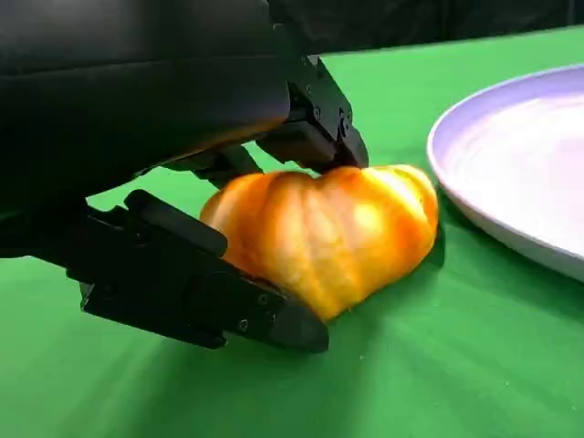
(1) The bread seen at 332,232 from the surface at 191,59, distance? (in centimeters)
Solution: 7 cm
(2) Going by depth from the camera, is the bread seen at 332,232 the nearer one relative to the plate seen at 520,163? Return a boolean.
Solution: True
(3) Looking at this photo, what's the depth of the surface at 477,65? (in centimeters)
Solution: 36 cm
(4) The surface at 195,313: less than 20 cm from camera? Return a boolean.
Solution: True
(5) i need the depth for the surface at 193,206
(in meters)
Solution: 0.25 m
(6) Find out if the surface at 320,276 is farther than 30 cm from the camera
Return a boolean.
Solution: False
